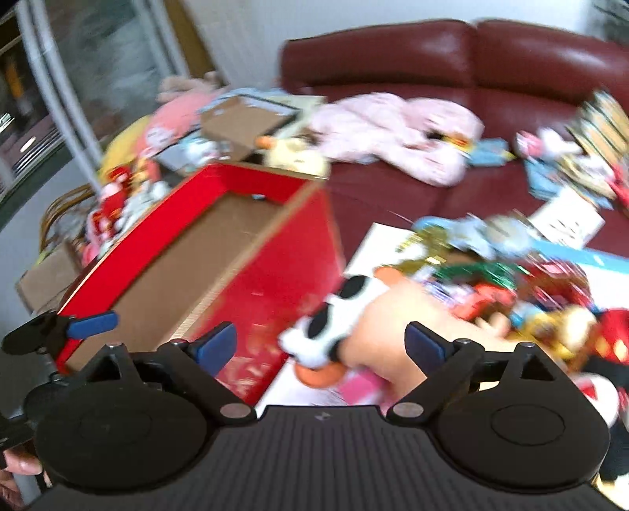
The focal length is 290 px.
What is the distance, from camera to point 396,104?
89.5 centimetres

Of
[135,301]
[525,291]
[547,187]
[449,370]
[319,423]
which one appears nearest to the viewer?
[319,423]

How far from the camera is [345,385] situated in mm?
382

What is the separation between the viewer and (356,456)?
44 mm

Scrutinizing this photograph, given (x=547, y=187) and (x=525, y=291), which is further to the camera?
(x=547, y=187)

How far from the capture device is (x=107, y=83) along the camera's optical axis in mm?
1164

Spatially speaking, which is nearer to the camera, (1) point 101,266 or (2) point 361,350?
(2) point 361,350

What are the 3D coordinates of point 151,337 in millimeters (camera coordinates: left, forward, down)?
(348, 508, 161)

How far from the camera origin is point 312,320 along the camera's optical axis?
0.384 metres

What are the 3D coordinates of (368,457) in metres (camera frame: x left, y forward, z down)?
(-0.008, 0.044, 0.036)

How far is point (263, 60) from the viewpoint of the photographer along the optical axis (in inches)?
56.58

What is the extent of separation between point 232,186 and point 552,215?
0.687m

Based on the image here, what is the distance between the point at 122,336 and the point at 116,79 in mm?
1679

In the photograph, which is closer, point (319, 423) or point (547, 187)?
point (319, 423)

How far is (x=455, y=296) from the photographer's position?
1.344ft

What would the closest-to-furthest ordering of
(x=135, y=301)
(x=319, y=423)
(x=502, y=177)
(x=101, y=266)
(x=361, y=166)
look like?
1. (x=319, y=423)
2. (x=101, y=266)
3. (x=135, y=301)
4. (x=502, y=177)
5. (x=361, y=166)

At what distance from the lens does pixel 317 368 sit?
1.383 ft

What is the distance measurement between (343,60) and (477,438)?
130.1 centimetres

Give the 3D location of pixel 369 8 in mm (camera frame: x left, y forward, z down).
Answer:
(-206, 938, -1097)

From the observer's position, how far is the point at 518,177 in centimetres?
67.3

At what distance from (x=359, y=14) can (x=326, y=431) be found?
147.9cm

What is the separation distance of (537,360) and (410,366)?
0.675ft

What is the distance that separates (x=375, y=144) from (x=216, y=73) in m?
1.067
